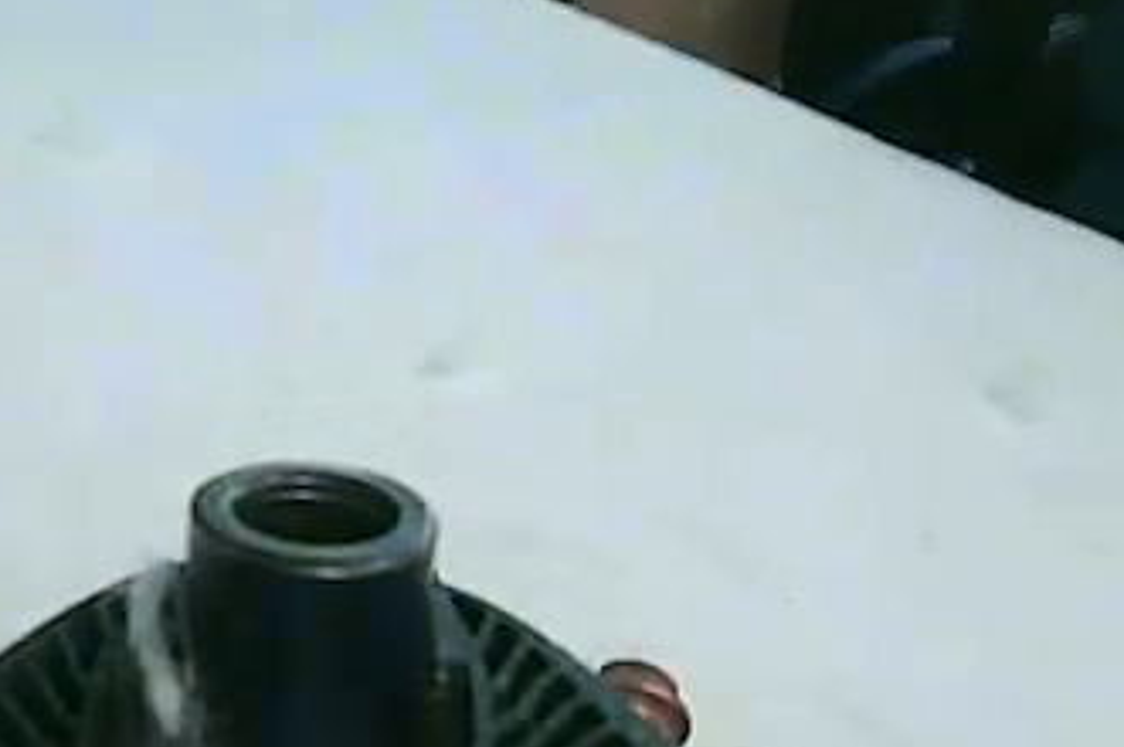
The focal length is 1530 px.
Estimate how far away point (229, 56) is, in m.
0.46
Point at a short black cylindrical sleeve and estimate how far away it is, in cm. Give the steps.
Location: (314, 694)
Opposite edges: (193, 711), (420, 723)
Size in pixels = √((420 − 193)² + (723 − 711)²) = 227 px
Actual size ≈ 1.8 cm
Depth = focal length × actual size / size in pixels = 1530 × 1.8 / 227 = 12.1 cm
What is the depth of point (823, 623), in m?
0.31
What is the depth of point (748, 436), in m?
0.35
